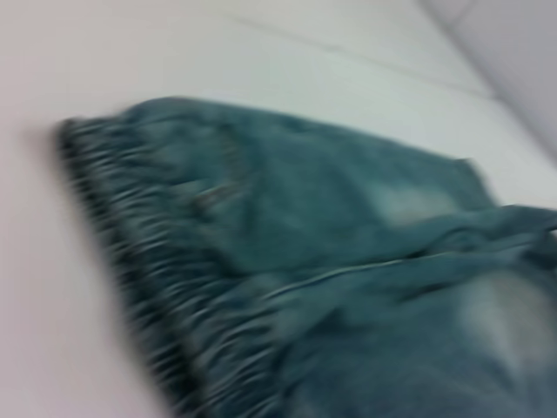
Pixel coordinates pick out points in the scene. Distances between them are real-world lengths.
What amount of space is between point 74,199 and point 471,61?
920 millimetres

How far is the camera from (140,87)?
35.4 cm

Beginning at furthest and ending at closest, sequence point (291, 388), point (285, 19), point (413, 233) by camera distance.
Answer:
point (285, 19)
point (413, 233)
point (291, 388)

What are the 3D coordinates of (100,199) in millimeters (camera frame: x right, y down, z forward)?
(-84, -6, 259)

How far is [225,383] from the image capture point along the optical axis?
9.12 inches

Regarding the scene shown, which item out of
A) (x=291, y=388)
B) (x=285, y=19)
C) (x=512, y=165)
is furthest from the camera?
(x=512, y=165)

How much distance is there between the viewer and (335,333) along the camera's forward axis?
0.293 meters

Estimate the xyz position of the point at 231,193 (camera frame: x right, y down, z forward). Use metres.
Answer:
(-0.023, -0.010, 0.299)

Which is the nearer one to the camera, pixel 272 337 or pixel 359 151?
pixel 272 337

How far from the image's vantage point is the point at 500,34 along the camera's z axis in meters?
0.963

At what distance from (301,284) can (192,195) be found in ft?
0.248

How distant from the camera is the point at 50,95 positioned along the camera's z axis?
30.0 centimetres

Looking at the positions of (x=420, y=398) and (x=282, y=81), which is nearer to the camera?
(x=420, y=398)

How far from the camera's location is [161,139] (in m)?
0.308

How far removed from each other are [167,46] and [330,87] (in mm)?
198

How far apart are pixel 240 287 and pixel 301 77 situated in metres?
0.314

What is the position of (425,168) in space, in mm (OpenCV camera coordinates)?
(159, -45, 555)

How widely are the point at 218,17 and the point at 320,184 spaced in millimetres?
202

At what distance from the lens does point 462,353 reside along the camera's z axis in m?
0.368

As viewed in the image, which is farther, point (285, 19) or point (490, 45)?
point (490, 45)

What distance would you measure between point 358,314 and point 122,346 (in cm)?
14.0

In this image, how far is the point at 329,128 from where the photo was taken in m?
0.473

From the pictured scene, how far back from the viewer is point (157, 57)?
39.0 centimetres
